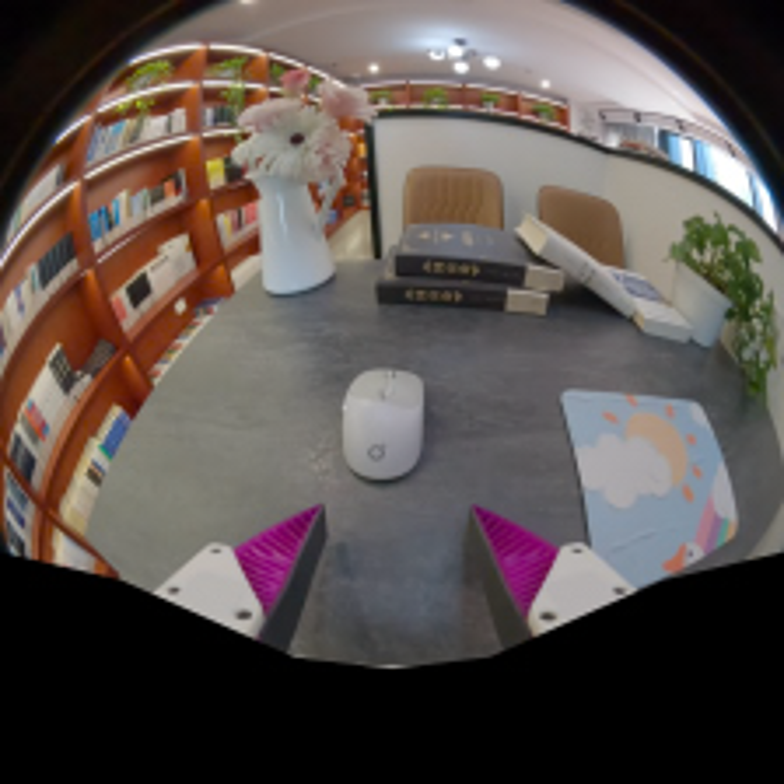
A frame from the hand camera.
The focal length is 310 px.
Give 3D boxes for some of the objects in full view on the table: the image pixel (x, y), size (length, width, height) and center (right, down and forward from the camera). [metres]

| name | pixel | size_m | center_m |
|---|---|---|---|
| white computer mouse | [383, 411] | [0.090, 0.058, 0.040] | [-0.006, 0.023, 0.238] |

